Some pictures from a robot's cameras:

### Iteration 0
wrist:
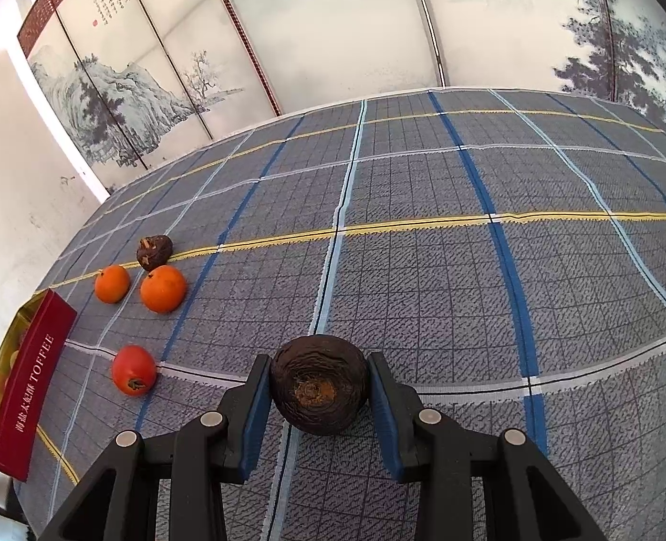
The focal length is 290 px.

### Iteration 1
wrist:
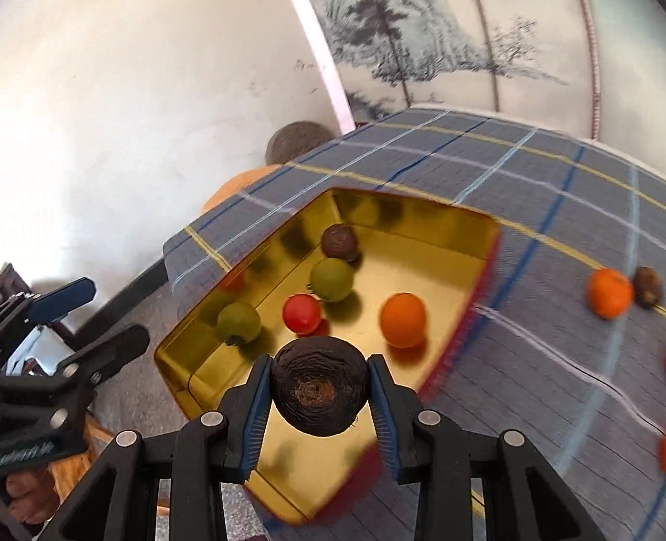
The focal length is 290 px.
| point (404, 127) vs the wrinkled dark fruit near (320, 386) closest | the wrinkled dark fruit near (320, 386) |
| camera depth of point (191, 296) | 310 millimetres |
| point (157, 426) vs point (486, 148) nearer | point (486, 148) |
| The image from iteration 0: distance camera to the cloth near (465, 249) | 155 millimetres |
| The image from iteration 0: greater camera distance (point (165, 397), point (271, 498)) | point (165, 397) |
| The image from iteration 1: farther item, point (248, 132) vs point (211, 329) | point (248, 132) |
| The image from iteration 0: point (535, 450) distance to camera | 52 millimetres |
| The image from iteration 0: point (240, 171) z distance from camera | 344 millimetres |
